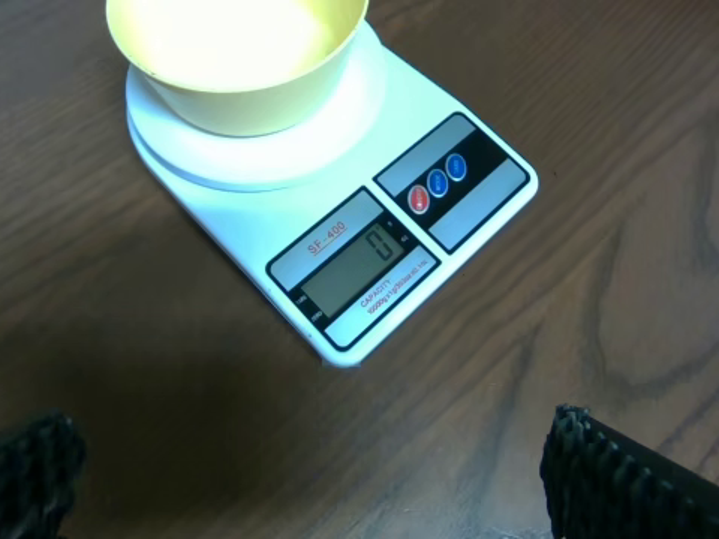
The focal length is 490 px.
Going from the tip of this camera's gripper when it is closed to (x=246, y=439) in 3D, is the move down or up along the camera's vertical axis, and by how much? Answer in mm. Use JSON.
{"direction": "down", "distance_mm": 42}

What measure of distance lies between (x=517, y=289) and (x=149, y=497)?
0.652 feet

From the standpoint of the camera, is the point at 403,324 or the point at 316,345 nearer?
the point at 316,345

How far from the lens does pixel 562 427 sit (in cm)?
9.4

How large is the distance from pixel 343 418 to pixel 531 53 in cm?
26.2

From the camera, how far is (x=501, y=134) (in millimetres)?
296

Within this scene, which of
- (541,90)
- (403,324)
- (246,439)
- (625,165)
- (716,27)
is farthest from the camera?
(716,27)

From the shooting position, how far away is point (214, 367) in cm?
22.6

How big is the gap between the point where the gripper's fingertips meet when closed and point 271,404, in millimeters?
134

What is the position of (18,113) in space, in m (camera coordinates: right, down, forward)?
(-0.212, -0.097, 0.282)

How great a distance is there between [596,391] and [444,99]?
169 mm

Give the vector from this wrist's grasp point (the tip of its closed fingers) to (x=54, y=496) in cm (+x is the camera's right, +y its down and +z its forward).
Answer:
(-4.6, 0.7, -1.2)

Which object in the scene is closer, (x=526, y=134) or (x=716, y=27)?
(x=526, y=134)

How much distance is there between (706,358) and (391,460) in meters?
0.159

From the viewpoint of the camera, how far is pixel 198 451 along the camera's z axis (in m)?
0.211

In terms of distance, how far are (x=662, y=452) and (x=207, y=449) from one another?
202mm

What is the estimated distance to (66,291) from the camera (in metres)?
0.237

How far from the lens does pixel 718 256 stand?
0.883ft

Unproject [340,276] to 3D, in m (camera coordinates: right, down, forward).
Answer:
(-0.009, 0.003, 0.231)

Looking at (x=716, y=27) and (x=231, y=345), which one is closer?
(x=231, y=345)

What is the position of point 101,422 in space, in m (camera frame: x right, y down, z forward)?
(-0.118, 0.070, 0.212)

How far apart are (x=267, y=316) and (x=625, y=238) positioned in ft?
0.634

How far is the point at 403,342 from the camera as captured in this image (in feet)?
0.782

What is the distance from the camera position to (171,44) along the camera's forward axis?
237 mm

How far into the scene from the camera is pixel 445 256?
0.796 feet

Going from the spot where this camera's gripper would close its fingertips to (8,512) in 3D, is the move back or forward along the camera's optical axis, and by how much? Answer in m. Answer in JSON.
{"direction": "back", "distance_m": 0.024}

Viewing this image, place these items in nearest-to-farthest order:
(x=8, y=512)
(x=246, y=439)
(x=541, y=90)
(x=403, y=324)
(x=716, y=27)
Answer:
(x=8, y=512), (x=246, y=439), (x=403, y=324), (x=541, y=90), (x=716, y=27)
